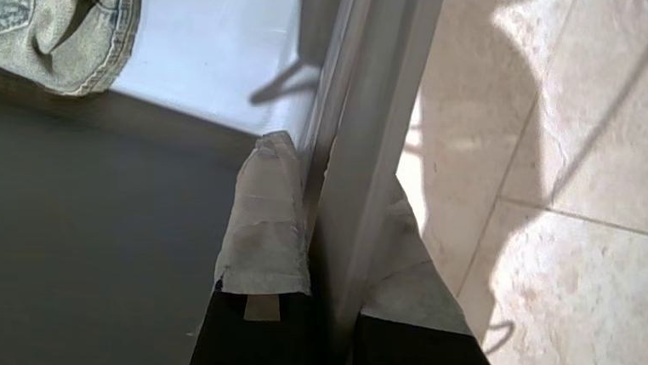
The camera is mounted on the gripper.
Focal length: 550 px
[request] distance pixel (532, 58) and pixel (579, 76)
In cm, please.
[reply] About 5 cm.
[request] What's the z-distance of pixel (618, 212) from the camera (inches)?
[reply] The depth is 25 in.
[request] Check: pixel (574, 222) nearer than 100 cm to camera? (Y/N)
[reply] Y
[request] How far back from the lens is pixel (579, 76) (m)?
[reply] Estimated at 0.58 m.
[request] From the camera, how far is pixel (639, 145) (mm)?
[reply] Roughly 601 mm.
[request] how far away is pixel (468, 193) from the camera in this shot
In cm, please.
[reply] I'd say 62 cm.
